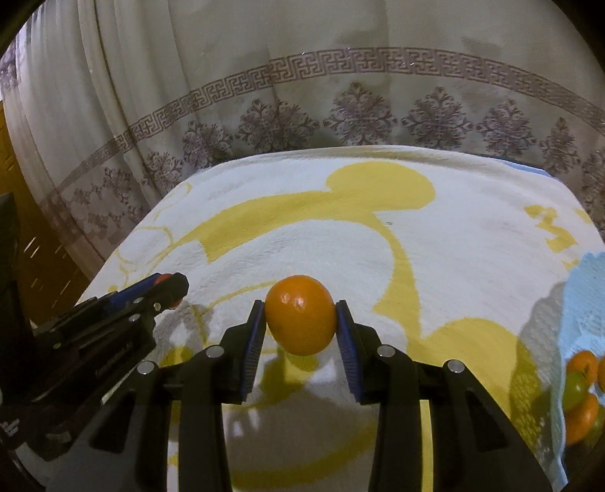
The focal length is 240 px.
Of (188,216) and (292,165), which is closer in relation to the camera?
(188,216)

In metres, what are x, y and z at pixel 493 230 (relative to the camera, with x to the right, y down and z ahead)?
(0.209, -0.017, 0.196)

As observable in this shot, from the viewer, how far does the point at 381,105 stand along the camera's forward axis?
361 millimetres

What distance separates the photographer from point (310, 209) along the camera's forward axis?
283 mm

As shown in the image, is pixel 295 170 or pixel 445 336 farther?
pixel 295 170

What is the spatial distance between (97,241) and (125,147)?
932mm

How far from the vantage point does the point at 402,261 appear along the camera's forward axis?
205 millimetres

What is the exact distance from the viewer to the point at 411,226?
0.760ft

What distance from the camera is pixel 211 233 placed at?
28.5cm

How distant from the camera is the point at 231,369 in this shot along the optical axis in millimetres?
69

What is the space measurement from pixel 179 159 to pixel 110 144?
33.4 centimetres

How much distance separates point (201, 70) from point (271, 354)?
20.59 inches

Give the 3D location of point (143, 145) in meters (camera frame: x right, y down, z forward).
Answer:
(-0.392, -0.251, 0.449)

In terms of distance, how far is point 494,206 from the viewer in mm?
217

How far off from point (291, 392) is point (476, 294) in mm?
170

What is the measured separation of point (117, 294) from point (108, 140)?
2.256ft

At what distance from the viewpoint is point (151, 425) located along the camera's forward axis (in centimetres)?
4.0

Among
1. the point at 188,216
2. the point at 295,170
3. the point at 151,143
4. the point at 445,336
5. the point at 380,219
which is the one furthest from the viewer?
the point at 151,143

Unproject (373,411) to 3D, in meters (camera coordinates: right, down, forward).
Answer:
(0.048, 0.111, 0.125)

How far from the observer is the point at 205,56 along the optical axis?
1.097ft

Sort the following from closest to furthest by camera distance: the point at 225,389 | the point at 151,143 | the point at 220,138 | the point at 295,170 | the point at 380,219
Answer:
the point at 225,389 < the point at 380,219 < the point at 295,170 < the point at 151,143 < the point at 220,138

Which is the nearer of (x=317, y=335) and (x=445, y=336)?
(x=317, y=335)

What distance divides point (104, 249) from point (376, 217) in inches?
55.66
